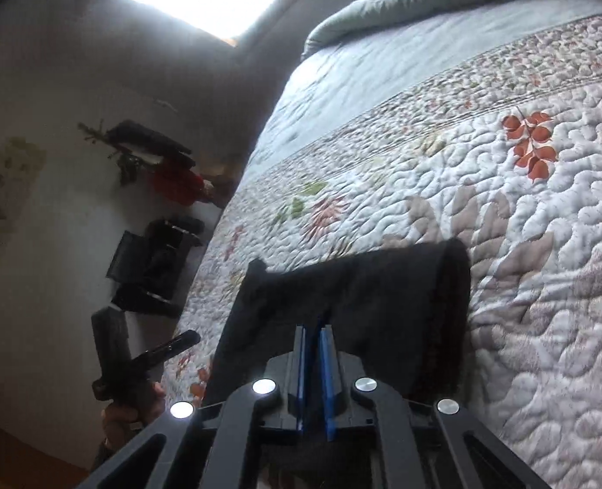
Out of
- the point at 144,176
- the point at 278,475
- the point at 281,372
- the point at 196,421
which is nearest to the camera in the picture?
the point at 196,421

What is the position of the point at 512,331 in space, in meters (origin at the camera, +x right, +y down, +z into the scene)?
(0.133, 0.052, 0.122)

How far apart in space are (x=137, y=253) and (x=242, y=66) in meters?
1.73

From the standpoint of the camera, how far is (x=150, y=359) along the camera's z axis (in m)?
0.25

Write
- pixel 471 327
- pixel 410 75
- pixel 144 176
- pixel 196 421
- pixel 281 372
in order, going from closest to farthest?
pixel 196 421 → pixel 281 372 → pixel 471 327 → pixel 410 75 → pixel 144 176

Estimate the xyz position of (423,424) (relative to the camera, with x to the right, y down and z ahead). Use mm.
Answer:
(37, 54, 61)

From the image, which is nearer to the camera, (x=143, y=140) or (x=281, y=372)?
(x=281, y=372)

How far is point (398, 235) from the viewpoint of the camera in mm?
246

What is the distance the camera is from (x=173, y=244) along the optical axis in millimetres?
1846

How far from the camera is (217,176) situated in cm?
230.7

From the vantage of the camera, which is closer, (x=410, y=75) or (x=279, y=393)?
(x=279, y=393)

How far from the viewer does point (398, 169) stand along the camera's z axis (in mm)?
301

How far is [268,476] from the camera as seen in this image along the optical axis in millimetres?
210

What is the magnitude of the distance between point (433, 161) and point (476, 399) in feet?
0.78

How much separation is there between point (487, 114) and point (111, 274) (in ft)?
7.83

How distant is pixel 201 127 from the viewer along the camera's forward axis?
2.45 metres

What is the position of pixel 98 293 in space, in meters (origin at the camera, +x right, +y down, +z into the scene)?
(-1.668, 0.357, 1.698)

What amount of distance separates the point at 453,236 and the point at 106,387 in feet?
1.38

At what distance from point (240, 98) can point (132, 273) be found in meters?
1.73

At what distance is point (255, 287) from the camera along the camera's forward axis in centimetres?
32.4

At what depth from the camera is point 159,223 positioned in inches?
70.10

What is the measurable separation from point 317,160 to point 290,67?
1.71m
